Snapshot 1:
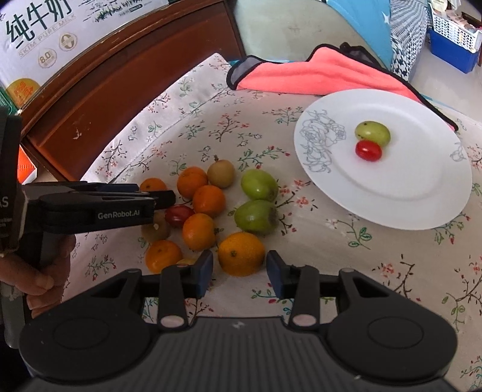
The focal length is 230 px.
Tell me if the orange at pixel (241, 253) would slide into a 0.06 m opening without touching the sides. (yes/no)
yes

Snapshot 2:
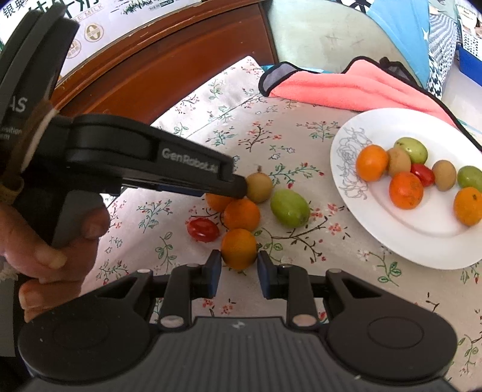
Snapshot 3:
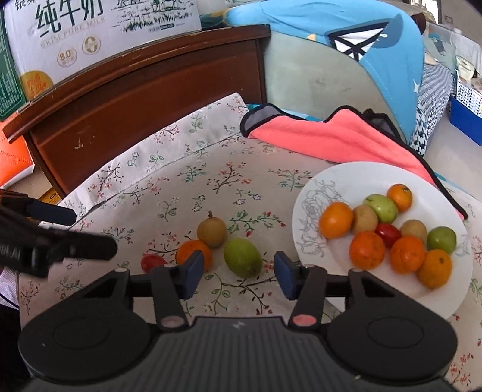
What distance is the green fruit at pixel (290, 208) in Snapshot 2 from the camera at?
0.168 m

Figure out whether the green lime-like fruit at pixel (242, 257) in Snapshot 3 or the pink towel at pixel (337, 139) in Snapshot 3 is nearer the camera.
the green lime-like fruit

